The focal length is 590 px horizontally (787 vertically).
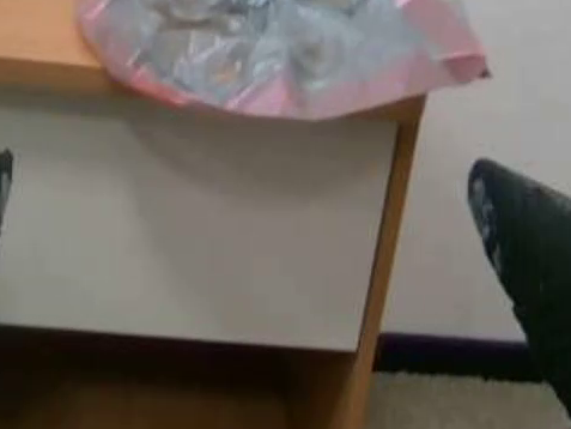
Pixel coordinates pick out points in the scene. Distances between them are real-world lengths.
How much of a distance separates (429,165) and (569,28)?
0.648 ft

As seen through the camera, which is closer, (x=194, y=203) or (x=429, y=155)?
(x=194, y=203)

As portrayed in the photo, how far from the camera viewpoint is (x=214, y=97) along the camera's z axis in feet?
1.00

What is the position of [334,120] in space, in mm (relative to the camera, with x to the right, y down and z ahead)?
(29, -45, 379)

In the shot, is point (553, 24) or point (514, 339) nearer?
point (553, 24)

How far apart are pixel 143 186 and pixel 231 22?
0.10 m

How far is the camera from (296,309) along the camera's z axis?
43.3cm

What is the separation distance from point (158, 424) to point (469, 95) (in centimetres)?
47.4

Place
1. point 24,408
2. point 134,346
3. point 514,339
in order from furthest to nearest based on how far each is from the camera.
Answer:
point 514,339 → point 134,346 → point 24,408

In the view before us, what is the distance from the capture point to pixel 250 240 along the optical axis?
0.40 metres

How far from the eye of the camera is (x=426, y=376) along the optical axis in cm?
89.7

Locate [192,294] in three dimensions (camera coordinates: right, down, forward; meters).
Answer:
(-0.068, 0.042, 0.414)

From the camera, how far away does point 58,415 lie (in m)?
0.62

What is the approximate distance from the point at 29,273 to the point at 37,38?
0.409 feet

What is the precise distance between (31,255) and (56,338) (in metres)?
0.35

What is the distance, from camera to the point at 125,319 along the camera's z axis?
0.41 metres

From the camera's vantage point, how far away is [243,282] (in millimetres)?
417

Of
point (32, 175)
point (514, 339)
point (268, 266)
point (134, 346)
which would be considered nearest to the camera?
point (32, 175)

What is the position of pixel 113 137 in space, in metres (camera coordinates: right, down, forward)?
(-0.111, -0.037, 0.359)

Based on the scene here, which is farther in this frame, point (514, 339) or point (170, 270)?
point (514, 339)

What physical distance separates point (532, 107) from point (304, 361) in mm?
383

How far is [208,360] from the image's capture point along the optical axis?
0.73m

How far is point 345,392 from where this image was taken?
1.589 feet
